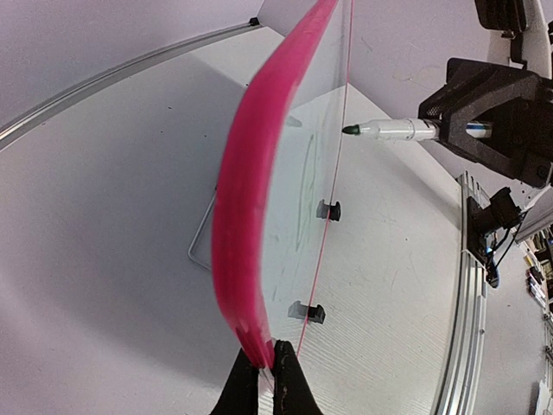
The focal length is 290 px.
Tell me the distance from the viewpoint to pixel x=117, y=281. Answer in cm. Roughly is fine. approx. 26 cm
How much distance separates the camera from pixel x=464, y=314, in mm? approx. 439 mm
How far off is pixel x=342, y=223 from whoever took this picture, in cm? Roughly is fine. approx. 43 cm
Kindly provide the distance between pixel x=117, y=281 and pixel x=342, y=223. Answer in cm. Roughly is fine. approx. 32 cm
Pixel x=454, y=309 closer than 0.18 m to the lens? nope
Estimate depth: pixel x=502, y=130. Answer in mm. approx. 129 mm
